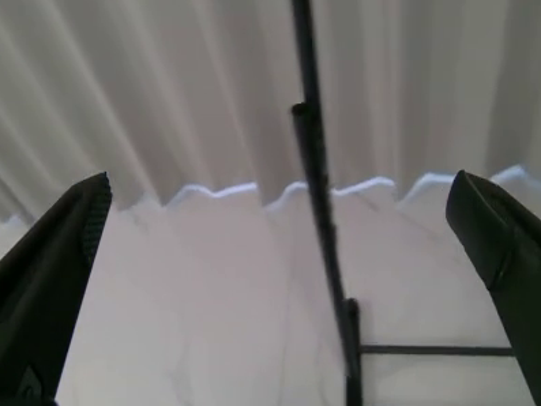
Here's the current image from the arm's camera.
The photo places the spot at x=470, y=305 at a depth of 3.6 ft.
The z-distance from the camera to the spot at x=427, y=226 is 4.2 ft.
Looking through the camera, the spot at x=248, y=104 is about 4.1 ft away.
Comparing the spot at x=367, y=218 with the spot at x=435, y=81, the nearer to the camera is the spot at x=435, y=81.
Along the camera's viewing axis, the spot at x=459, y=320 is 3.5 ft out.
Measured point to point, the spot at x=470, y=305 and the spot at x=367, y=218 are 1.2 ft apart.
